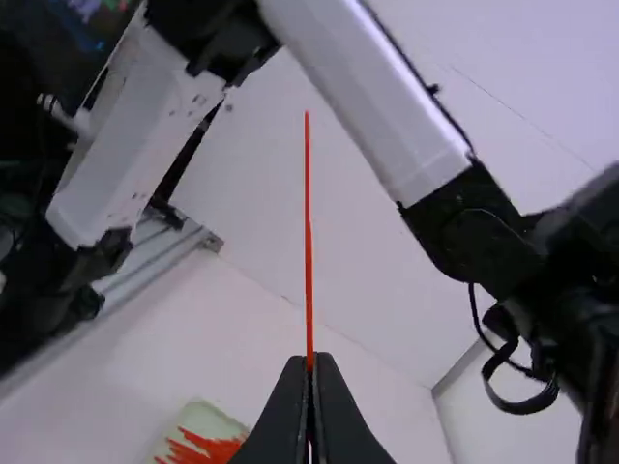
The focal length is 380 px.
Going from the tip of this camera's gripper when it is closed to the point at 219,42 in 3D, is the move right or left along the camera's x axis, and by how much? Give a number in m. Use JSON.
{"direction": "left", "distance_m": 0.068}

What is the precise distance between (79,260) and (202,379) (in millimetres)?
285

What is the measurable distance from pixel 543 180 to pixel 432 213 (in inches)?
26.20

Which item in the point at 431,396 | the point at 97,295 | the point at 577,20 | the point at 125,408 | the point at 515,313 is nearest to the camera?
the point at 515,313

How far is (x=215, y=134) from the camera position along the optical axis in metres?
0.807

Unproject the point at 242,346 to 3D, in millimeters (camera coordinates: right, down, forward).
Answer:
(-120, 193, 663)

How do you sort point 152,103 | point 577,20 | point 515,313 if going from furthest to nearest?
point 577,20
point 152,103
point 515,313

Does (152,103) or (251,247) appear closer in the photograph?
(152,103)

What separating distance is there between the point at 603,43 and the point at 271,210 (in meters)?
0.702

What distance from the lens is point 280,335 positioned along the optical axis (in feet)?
2.489

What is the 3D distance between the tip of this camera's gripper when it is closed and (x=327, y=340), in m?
0.773

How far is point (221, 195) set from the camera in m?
0.844

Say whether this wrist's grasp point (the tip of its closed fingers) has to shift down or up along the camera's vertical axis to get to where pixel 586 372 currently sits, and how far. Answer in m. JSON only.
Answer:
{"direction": "down", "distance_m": 0.031}

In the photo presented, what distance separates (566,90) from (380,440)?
734mm

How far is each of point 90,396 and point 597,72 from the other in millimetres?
964

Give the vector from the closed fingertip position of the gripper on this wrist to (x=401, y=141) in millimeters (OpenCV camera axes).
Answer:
(58, -96, 148)

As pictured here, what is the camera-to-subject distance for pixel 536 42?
694mm

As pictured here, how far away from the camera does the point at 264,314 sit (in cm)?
79.0

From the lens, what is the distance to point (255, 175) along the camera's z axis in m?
0.823

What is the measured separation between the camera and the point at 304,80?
2.485 feet

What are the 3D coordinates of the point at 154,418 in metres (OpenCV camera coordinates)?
(-0.191, 0.222, 0.459)

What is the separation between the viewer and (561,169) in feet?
2.470

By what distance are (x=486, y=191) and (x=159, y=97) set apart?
0.242m

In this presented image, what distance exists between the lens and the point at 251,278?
886 mm

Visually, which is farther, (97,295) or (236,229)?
(236,229)

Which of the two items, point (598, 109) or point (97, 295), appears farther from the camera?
point (598, 109)

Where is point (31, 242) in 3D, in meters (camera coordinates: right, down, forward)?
(-0.252, 0.005, 0.339)
